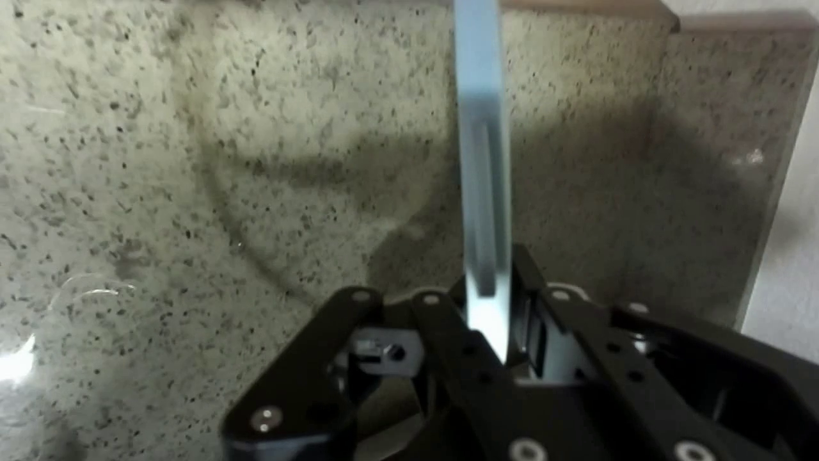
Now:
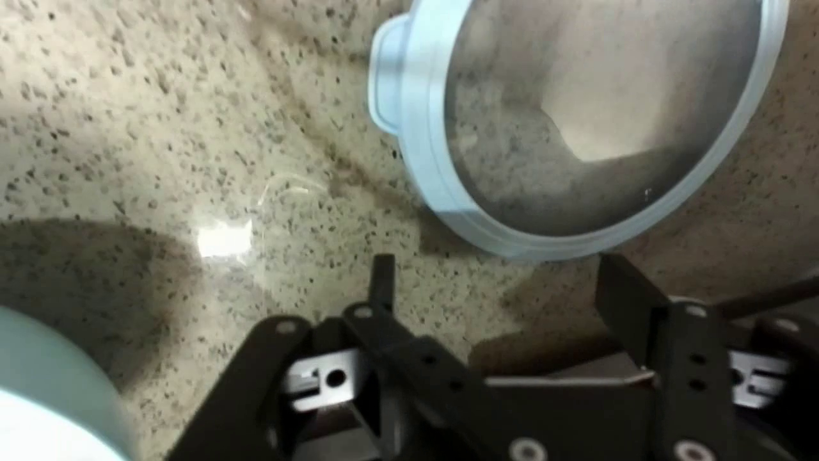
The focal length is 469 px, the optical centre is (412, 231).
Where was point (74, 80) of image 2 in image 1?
out of view
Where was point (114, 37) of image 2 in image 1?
out of view
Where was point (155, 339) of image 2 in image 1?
out of view
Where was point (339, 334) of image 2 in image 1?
on the gripper
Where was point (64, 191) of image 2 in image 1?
out of view
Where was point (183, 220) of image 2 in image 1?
out of view
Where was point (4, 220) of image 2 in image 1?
out of view
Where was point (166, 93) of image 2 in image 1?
out of view
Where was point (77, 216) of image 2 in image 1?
out of view
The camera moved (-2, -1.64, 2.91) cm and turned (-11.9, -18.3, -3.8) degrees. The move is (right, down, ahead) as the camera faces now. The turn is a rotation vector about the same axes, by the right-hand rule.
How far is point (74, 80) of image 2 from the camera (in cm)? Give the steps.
In image 1: out of view, so can't triangulate
Estimated depth ≈ 16.5 cm
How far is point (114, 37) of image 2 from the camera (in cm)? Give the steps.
In image 1: out of view, so can't triangulate
Estimated depth ≈ 16.2 cm
